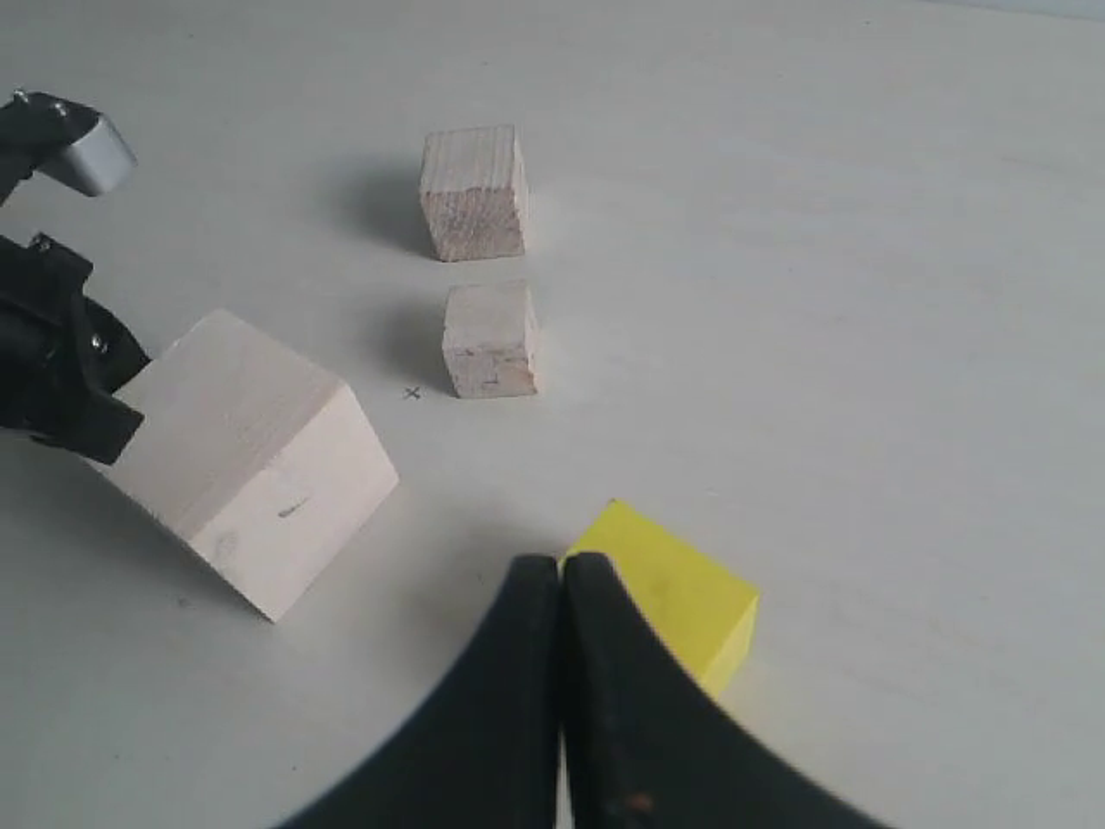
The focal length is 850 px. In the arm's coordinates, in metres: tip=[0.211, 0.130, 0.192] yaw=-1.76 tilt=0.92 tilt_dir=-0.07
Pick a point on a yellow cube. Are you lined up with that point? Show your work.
Yellow cube: pixel (682, 593)
Going straight down, the gripper lands at: (631, 796)
Offset right in the image ≈ 0.022 m
Offset up in the image ≈ 0.053 m
Image right, in the arm's axes = (cos(yaw), sin(yaw)) = (cos(-1.76), sin(-1.76)) = (-0.188, -0.982)
Image up, in the arm's axes = (-sin(yaw), cos(yaw)) = (0.982, -0.188)
Move = offset right × image right + offset up × image up = 0.022 × (-0.188, -0.982) + 0.053 × (0.982, -0.188) = (0.048, -0.032) m
Target = tip + move = (0.211, 0.130) + (0.048, -0.032) = (0.259, 0.098) m
Distance to move = √(0.048² + (-0.032)²) = 0.058 m
Lined up (within 0.02 m)? 0.058 ≥ 0.02, so no
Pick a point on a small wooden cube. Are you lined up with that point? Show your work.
Small wooden cube: pixel (473, 192)
Going straight down, the gripper lands at: (631, 796)
Offset right in the image ≈ -0.065 m
Offset up in the image ≈ 0.271 m
Image right, in the arm's axes = (cos(yaw), sin(yaw)) = (cos(-1.76), sin(-1.76)) = (-0.188, -0.982)
Image up, in the arm's axes = (-sin(yaw), cos(yaw)) = (0.982, -0.188)
Move = offset right × image right + offset up × image up = -0.065 × (-0.188, -0.982) + 0.271 × (0.982, -0.188) = (0.278, 0.013) m
Target = tip + move = (0.211, 0.130) + (0.278, 0.013) = (0.489, 0.143) m
Distance to move = √(0.278² + 0.013²) = 0.278 m
Lined up (within 0.02 m)? 0.278 ≥ 0.02, so no
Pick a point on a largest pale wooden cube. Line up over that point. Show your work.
Largest pale wooden cube: pixel (251, 458)
Going straight down, the gripper lands at: (631, 796)
Offset right in the image ≈ -0.131 m
Offset up in the image ≈ 0.105 m
Image right, in the arm's axes = (cos(yaw), sin(yaw)) = (cos(-1.76), sin(-1.76)) = (-0.188, -0.982)
Image up, in the arm's axes = (-sin(yaw), cos(yaw)) = (0.982, -0.188)
Move = offset right × image right + offset up × image up = -0.131 × (-0.188, -0.982) + 0.105 × (0.982, -0.188) = (0.128, 0.109) m
Target = tip + move = (0.211, 0.130) + (0.128, 0.109) = (0.339, 0.239) m
Distance to move = √(0.128² + 0.109²) = 0.168 m
Lined up before the move (within 0.02 m)? 0.168 ≥ 0.02, so no
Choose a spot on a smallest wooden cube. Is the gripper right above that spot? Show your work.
Smallest wooden cube: pixel (491, 341)
Going straight down, the gripper lands at: (631, 796)
Offset right in the image ≈ -0.054 m
Offset up in the image ≈ 0.183 m
Image right, in the arm's axes = (cos(yaw), sin(yaw)) = (cos(-1.76), sin(-1.76)) = (-0.188, -0.982)
Image up, in the arm's axes = (-sin(yaw), cos(yaw)) = (0.982, -0.188)
Move = offset right × image right + offset up × image up = -0.054 × (-0.188, -0.982) + 0.183 × (0.982, -0.188) = (0.190, 0.019) m
Target = tip + move = (0.211, 0.130) + (0.190, 0.019) = (0.401, 0.149) m
Distance to move = √(0.190² + 0.019²) = 0.191 m
Lined up (within 0.02 m)? 0.191 ≥ 0.02, so no
